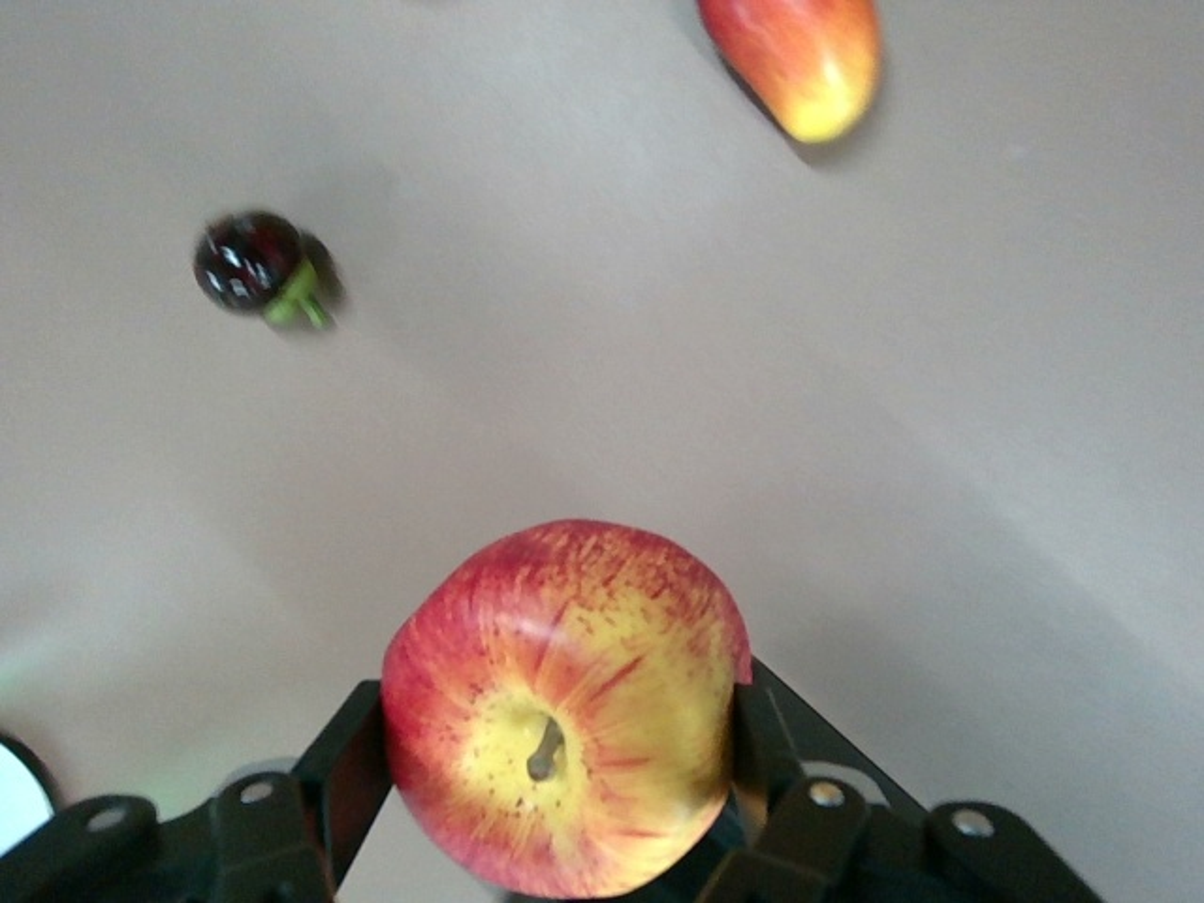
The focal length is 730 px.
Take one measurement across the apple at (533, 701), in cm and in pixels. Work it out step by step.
Physical size: about 6.7 cm
Edges: (383, 673), (730, 739)
Apparent size = sqrt((730 - 383)^2 + (739 - 673)^2) = 353 px
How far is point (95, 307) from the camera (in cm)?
47.9
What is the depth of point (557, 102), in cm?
39.4
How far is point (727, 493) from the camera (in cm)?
41.2
